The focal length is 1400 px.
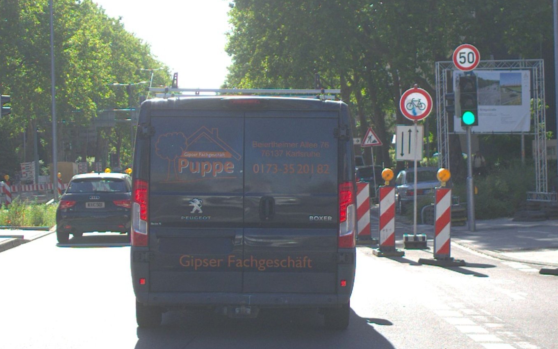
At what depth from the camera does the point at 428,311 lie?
609 inches

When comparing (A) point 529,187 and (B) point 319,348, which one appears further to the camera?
(A) point 529,187

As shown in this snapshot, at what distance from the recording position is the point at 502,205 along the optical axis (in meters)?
36.2

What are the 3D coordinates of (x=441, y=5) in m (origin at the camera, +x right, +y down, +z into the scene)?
(6.26, -6.45, 54.27)

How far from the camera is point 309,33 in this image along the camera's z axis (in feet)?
170

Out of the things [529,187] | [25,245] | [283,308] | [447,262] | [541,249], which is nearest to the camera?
[283,308]

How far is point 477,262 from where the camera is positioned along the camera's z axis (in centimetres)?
2250

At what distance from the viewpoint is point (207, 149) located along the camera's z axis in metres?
12.1

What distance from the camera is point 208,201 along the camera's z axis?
12071 millimetres

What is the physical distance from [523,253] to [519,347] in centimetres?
1183

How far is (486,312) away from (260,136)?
14.4 ft

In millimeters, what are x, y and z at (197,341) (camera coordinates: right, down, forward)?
(-718, 1464, 12386)

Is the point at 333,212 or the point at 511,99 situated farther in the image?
the point at 511,99

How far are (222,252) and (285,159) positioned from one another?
3.18 feet

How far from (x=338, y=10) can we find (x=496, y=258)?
25888 millimetres

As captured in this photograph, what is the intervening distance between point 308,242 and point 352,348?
1046mm

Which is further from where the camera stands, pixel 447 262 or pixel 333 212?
pixel 447 262

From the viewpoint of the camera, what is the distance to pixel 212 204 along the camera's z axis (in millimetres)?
11964

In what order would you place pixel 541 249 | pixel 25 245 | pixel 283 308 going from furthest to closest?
pixel 25 245
pixel 541 249
pixel 283 308

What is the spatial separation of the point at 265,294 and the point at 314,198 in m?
0.93

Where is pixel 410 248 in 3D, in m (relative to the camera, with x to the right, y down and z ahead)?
(2.41, 1.35, 25.78)

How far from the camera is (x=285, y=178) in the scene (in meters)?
12.1

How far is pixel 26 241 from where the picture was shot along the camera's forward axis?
27.3 metres
